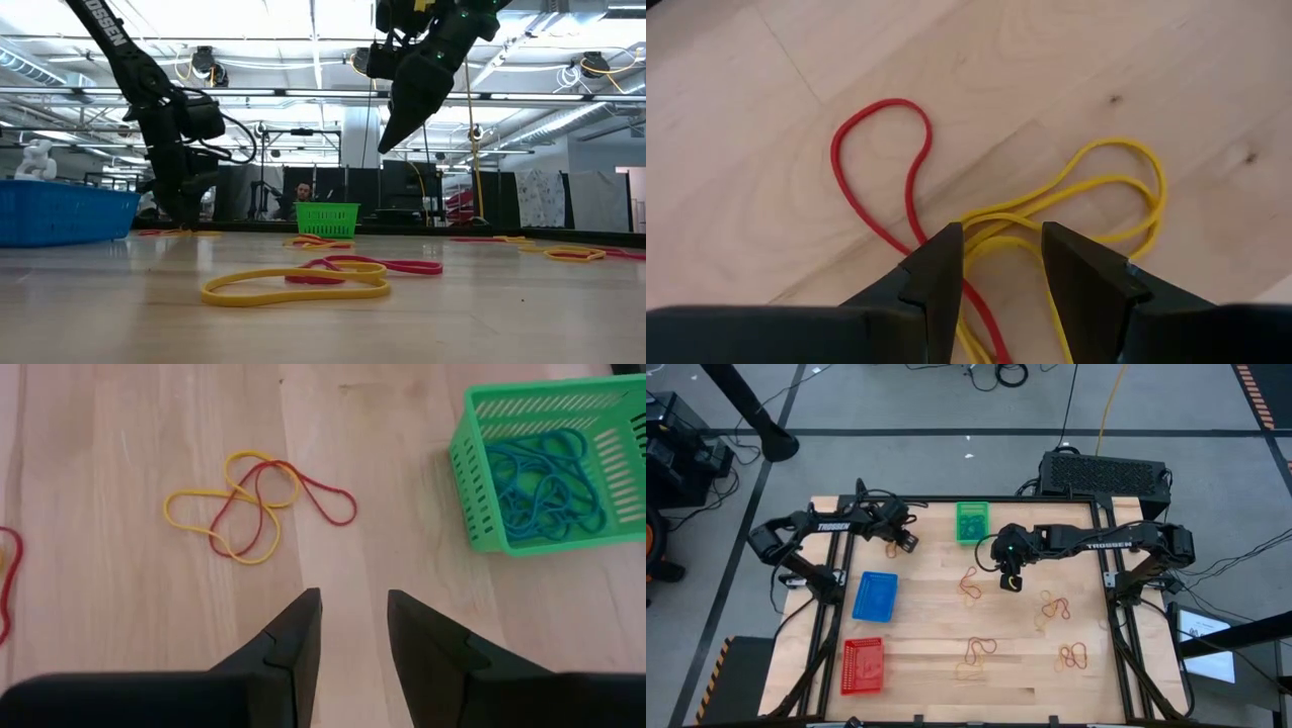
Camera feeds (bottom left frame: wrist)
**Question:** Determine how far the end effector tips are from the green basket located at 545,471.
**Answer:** 24.0 cm.

